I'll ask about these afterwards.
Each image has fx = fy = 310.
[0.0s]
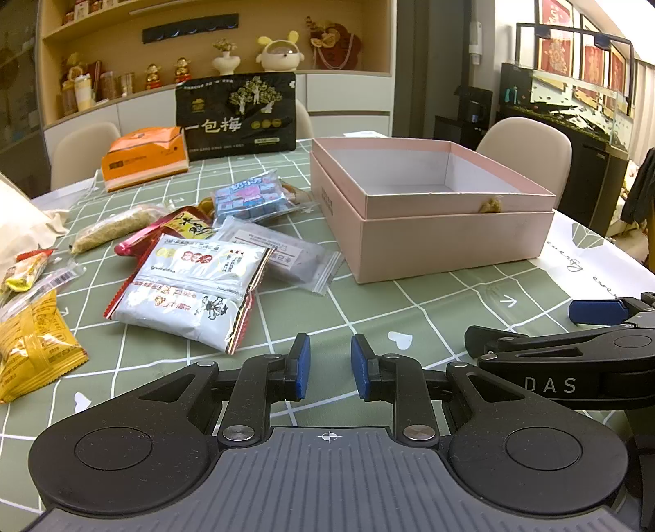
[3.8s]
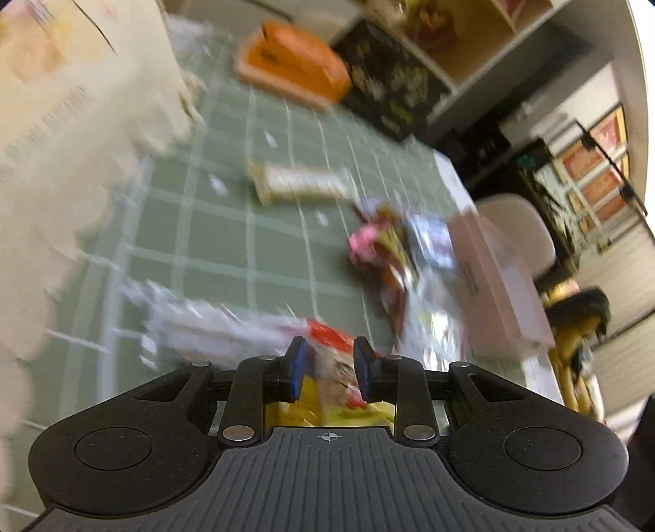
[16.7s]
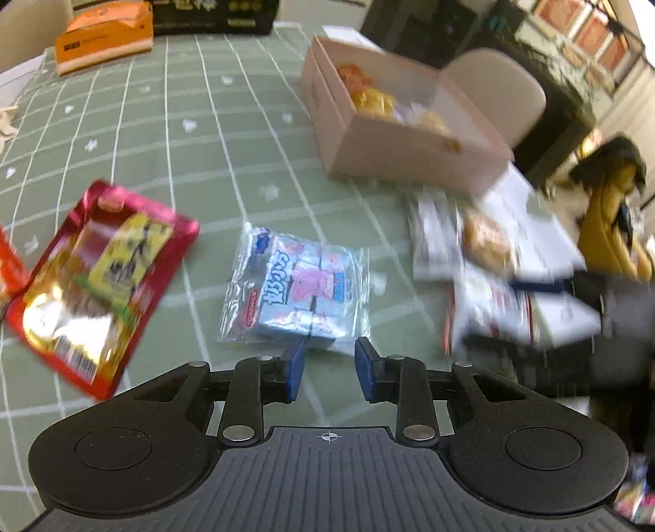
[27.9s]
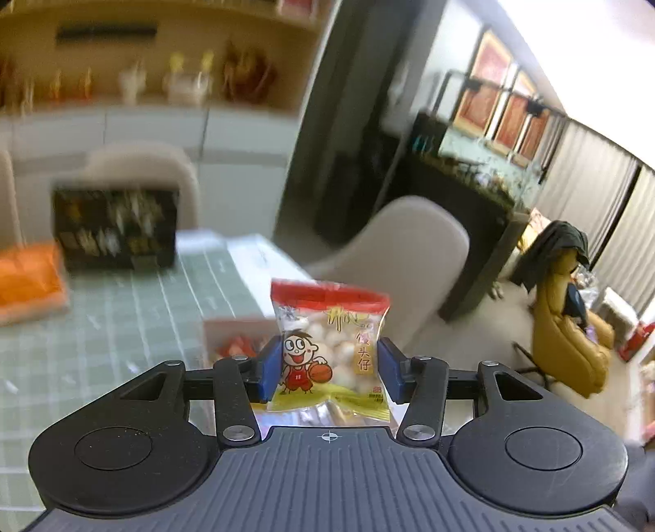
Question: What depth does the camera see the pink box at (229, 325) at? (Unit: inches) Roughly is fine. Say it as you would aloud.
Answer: fifteen inches

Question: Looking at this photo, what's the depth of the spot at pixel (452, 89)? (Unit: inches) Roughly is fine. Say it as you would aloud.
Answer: eighty inches

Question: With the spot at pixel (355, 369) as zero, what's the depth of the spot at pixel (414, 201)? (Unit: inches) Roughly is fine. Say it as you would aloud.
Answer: thirty-four inches

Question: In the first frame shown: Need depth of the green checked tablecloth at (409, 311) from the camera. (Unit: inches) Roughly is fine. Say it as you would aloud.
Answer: eight inches

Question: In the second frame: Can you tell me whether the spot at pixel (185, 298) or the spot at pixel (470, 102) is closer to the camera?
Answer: the spot at pixel (185, 298)

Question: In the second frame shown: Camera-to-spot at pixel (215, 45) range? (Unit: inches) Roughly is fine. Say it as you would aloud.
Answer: fourteen inches

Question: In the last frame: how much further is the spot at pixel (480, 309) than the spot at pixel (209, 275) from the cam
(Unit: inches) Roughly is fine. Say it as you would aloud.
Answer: seventy-one inches

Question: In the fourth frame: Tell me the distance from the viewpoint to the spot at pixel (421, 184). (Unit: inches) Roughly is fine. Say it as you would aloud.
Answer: eighty inches

